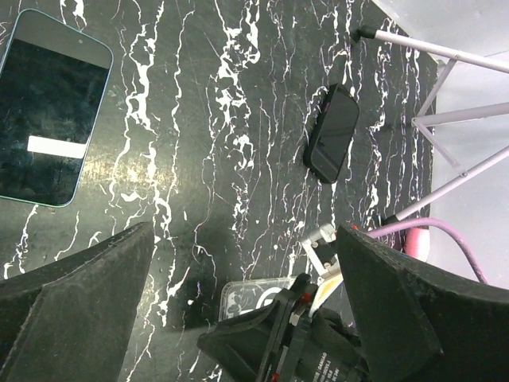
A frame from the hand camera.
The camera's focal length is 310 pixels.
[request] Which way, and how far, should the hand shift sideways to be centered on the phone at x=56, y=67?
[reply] 15.8 cm left
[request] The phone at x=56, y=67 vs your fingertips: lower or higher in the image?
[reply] higher
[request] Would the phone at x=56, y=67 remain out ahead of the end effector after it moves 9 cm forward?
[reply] yes
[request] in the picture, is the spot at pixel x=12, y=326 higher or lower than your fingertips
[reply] lower
